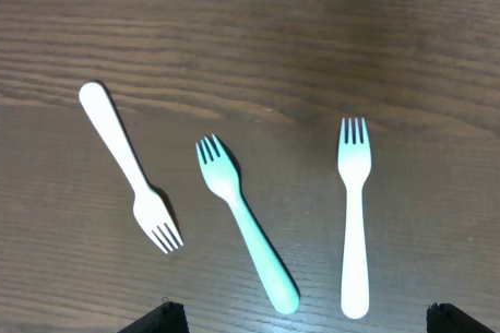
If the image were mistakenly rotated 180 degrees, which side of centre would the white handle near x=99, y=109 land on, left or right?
Right.
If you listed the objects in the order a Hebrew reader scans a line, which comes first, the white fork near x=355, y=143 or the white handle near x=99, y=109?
The white fork.
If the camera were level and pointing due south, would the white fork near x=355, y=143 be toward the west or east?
West.
